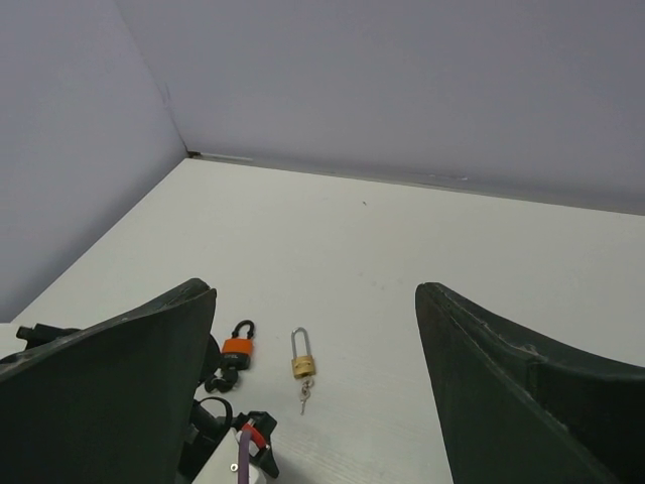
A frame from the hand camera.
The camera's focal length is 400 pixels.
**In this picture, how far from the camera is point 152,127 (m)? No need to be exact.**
Roughly 0.95 m from the viewpoint.

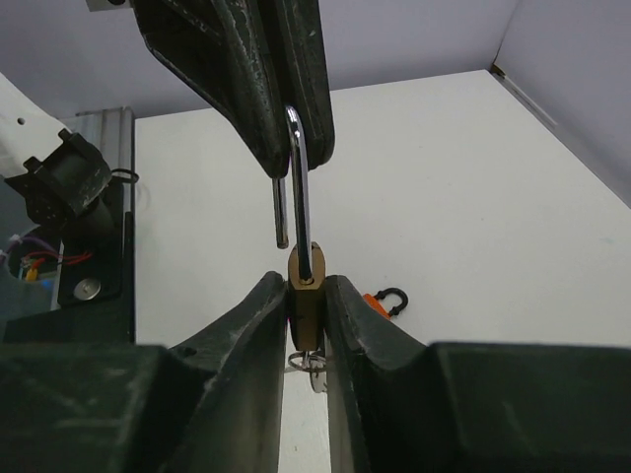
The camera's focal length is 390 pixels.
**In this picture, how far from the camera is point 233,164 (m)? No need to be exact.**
Roughly 0.61 m from the viewpoint.

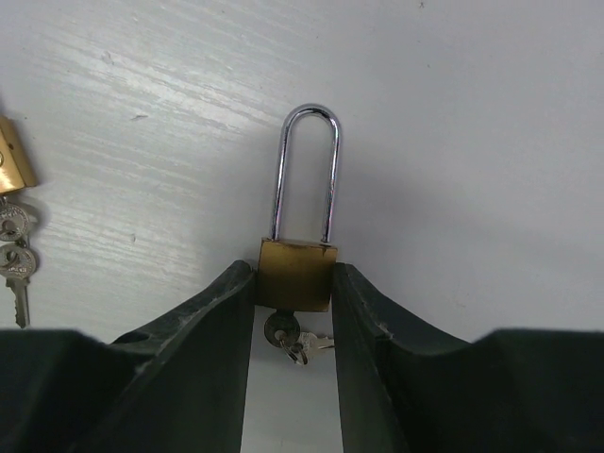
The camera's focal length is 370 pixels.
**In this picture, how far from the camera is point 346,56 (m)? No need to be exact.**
Roughly 0.15 m from the viewpoint.

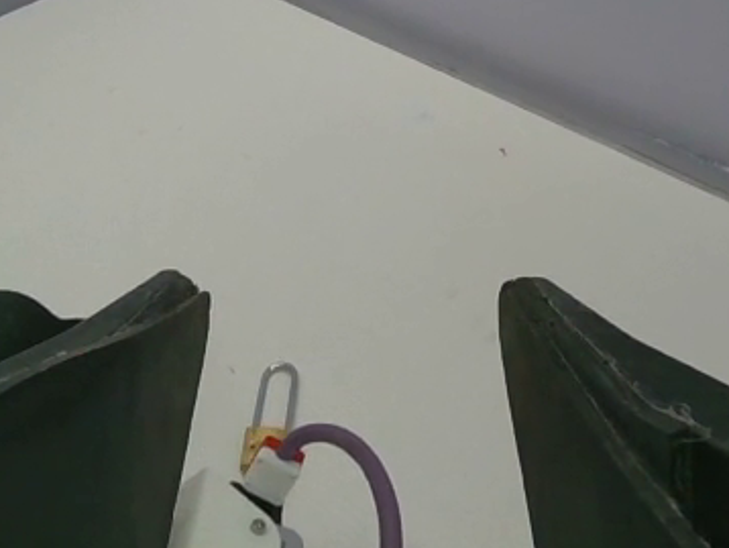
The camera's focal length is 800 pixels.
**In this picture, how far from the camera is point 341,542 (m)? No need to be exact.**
Roughly 0.47 m from the viewpoint.

